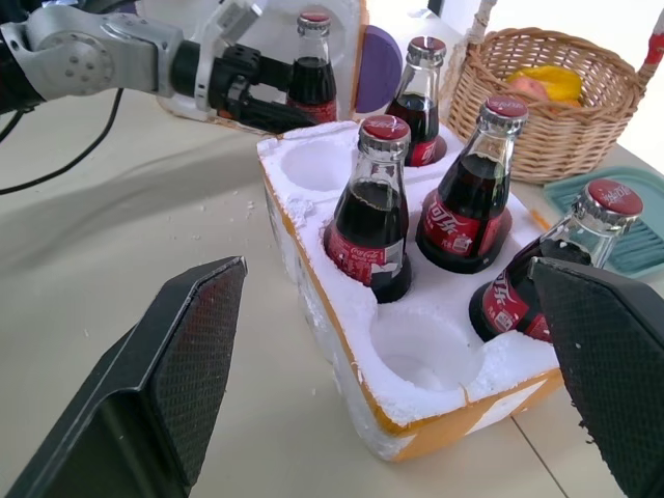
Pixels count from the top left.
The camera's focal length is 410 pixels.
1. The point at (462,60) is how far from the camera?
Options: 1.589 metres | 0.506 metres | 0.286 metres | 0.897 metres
0.506 metres
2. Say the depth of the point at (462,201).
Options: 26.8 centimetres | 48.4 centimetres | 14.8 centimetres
26.8 centimetres
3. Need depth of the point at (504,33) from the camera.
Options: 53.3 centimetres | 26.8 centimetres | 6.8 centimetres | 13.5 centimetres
53.3 centimetres
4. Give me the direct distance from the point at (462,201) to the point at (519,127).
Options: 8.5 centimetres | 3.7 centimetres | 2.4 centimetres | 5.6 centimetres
5.6 centimetres
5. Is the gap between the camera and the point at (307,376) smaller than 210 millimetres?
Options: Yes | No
No
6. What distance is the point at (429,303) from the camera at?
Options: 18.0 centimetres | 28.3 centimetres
28.3 centimetres
